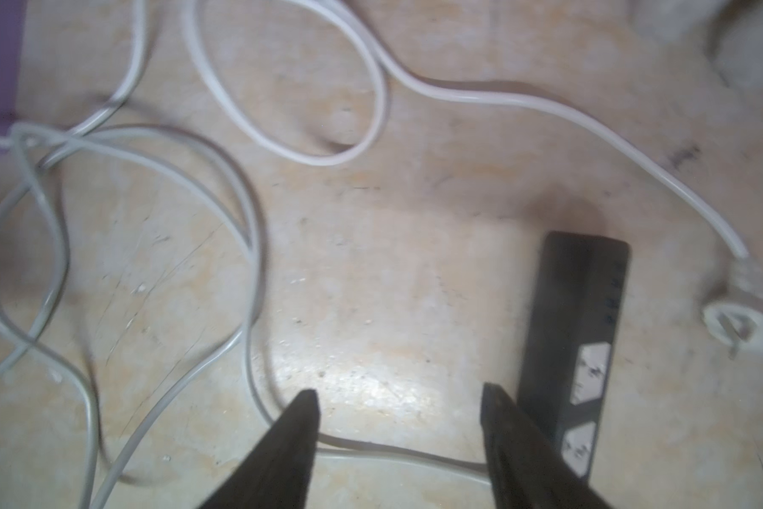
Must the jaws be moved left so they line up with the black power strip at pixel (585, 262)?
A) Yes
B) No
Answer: B
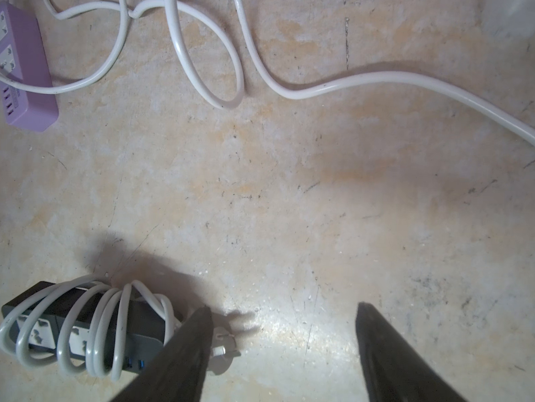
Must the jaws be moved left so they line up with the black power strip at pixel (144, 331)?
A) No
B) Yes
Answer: B
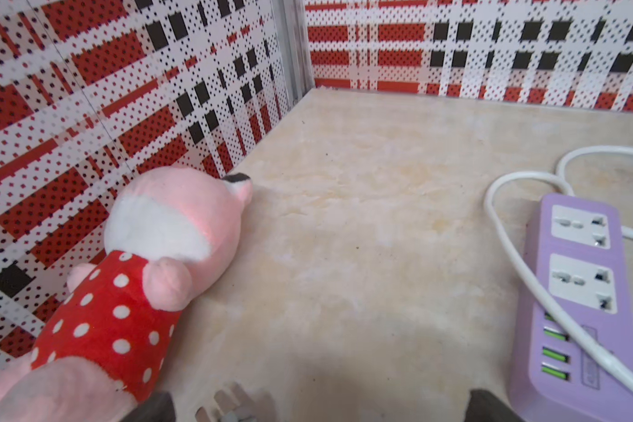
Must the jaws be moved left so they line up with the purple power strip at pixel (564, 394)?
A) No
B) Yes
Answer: A
